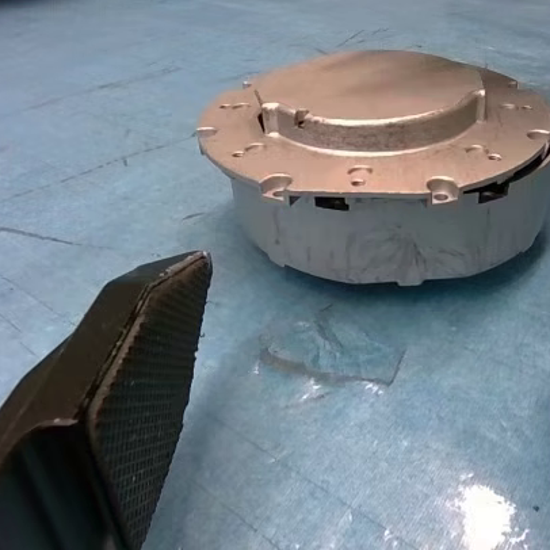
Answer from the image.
the motor housing seen at 386,226 est. width (inches): 3.2
point-to-point distance the lid seen at 381,109–the motor housing seen at 386,226 (inches): 1.3
camera range to the motor housing seen at 386,226 (inches): 4.7
lens-to-lid seen at 381,109 distance (inches): 5.2
